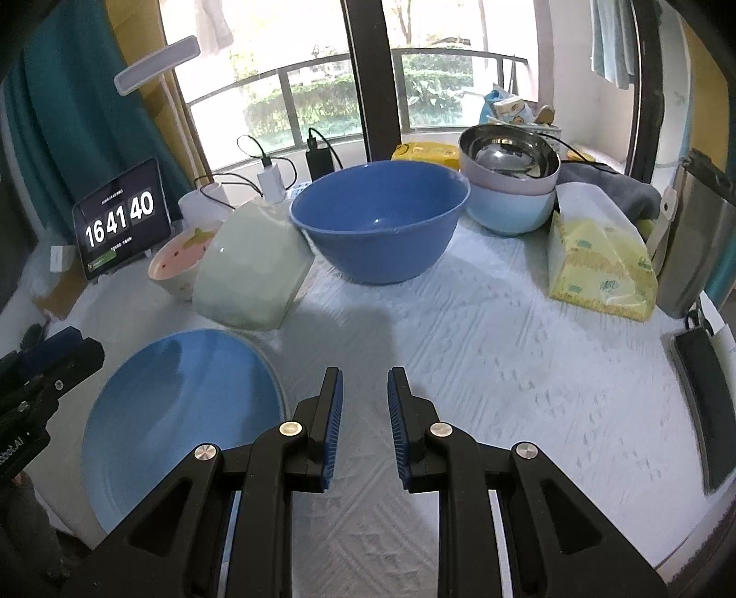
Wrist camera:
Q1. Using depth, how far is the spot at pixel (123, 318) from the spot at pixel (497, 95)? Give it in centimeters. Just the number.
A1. 66.7

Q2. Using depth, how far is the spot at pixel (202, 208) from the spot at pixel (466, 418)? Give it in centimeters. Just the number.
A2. 48.3

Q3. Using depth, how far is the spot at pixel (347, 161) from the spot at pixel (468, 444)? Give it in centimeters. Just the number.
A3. 196.3

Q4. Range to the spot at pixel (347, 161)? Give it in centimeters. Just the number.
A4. 175.8

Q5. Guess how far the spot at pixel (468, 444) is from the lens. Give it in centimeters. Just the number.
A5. 6.5

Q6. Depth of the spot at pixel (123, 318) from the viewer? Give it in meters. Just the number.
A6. 0.303

